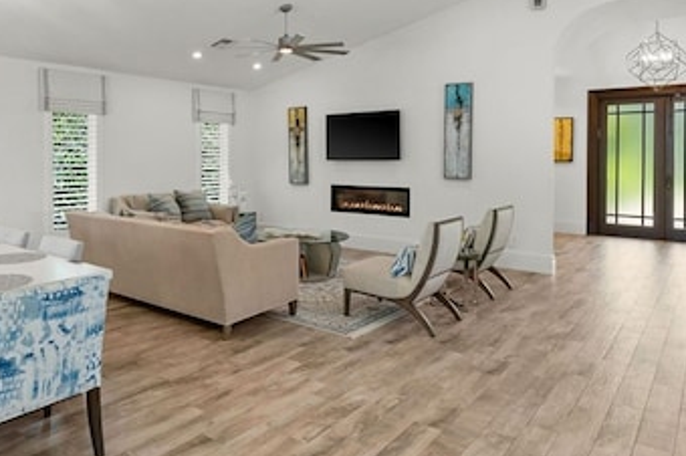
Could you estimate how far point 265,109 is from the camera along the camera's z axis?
9204mm

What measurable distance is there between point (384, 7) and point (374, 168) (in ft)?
7.78

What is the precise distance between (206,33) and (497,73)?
11.7ft

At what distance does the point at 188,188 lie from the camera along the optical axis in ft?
27.3

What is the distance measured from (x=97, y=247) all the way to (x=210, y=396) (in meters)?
2.62

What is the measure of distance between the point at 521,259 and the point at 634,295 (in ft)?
4.11

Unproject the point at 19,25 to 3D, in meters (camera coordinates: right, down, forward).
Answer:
(-3.35, -2.09, 5.08)

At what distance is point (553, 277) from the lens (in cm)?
692

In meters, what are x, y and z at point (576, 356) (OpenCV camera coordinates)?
(1.58, 0.86, 4.38)

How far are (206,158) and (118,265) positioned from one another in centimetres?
391

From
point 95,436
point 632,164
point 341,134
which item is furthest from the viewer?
point 632,164

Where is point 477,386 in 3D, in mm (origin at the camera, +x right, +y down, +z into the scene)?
(780, 942, 3757)

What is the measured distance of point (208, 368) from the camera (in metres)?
3.81

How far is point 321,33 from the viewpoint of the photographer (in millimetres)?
7156

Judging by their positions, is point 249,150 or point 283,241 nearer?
point 283,241

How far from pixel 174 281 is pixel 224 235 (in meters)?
0.77

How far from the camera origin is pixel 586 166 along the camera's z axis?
10212 mm

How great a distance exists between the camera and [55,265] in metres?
3.01

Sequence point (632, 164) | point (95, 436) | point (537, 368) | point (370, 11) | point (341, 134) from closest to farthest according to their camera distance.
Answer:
1. point (95, 436)
2. point (537, 368)
3. point (370, 11)
4. point (341, 134)
5. point (632, 164)

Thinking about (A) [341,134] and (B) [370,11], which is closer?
(B) [370,11]

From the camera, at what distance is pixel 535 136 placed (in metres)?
6.87

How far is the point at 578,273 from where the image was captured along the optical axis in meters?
7.20

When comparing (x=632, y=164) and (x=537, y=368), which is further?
(x=632, y=164)
